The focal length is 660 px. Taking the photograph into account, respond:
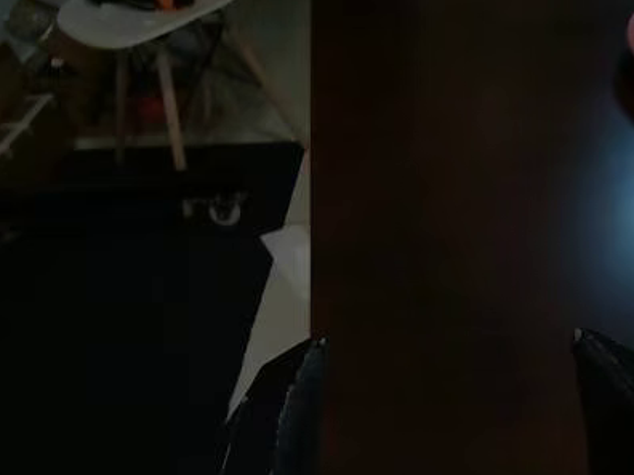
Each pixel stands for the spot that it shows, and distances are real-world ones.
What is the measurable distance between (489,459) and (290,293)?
1.01 m

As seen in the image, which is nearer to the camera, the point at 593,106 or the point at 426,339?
the point at 426,339

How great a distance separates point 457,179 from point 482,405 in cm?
13.3

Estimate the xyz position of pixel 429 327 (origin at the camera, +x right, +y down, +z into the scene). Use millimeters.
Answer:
(42, 34, 240)

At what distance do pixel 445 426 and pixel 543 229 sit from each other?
110mm

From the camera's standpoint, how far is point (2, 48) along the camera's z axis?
156.9 centimetres

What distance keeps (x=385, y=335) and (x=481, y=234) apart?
0.224ft

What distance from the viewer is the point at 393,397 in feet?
0.71

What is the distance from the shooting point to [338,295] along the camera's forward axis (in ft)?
0.87

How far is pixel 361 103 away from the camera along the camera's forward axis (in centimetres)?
39.1

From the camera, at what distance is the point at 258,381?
0.10 metres

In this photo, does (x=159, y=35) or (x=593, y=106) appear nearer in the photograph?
(x=593, y=106)

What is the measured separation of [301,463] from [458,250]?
19.9cm

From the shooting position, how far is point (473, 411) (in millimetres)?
206

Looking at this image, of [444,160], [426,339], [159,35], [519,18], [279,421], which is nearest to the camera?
[279,421]

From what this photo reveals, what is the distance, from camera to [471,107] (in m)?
0.36

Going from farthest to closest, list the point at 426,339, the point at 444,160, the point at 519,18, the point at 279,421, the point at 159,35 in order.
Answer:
1. the point at 159,35
2. the point at 519,18
3. the point at 444,160
4. the point at 426,339
5. the point at 279,421

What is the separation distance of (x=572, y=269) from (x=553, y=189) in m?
0.06

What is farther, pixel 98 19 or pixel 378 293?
pixel 98 19

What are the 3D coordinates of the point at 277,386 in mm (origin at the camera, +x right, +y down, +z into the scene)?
(-5, 21, 91)

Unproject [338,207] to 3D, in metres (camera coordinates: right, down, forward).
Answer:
(0.011, -0.014, 0.312)

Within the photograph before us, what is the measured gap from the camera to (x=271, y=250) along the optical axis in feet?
4.24

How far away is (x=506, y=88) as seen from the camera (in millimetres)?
375
